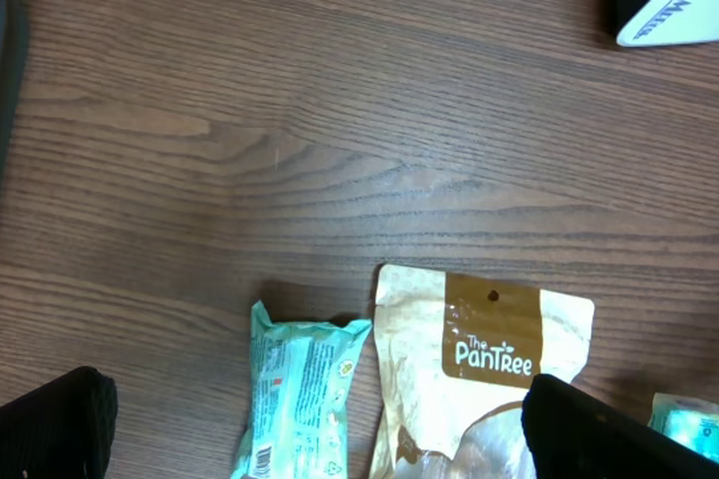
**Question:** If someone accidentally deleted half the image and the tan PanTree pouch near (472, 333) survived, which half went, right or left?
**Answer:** left

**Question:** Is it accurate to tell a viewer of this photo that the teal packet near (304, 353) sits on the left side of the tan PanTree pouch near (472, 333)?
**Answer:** yes

